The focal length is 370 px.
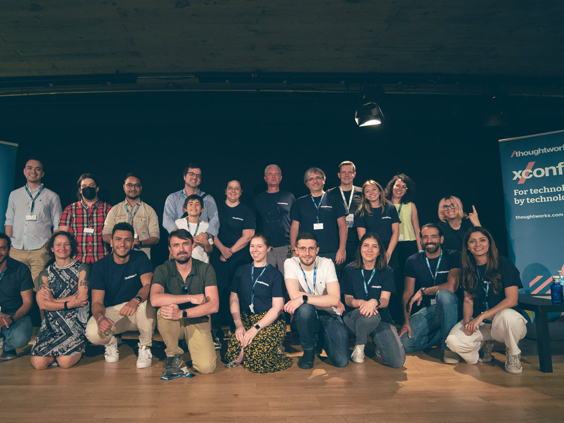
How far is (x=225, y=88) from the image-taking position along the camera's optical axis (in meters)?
4.77

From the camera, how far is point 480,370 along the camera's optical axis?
9.73 feet

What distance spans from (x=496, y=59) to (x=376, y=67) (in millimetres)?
1291

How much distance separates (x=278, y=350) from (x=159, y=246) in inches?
92.3

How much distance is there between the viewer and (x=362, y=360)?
3.16 metres

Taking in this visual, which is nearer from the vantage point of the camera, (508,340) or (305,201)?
(508,340)

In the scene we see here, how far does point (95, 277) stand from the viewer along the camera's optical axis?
3.08 m

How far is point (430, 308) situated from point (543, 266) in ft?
7.16

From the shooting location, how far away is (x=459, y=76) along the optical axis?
4.65m

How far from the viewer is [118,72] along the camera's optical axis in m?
4.25

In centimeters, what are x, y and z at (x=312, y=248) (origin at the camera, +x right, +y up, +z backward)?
(24, -31, -306)

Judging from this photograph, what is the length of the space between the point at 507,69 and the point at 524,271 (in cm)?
243

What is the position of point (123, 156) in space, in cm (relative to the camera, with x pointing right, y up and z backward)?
(-206, 72, -472)

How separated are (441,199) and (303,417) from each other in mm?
3298

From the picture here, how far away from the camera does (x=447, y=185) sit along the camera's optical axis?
16.7 feet

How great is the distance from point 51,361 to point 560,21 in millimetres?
5413

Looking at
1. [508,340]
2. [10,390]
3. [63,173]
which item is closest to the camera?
[10,390]

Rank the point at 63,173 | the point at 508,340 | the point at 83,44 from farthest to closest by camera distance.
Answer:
the point at 63,173 → the point at 83,44 → the point at 508,340

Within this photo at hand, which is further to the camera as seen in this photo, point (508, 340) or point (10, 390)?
point (508, 340)

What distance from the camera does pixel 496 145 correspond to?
5.25m

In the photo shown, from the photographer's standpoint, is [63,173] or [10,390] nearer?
[10,390]

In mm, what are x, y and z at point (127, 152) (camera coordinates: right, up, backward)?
(-2016, 765, -4730)

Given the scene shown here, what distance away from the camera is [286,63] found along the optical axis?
4.19 m
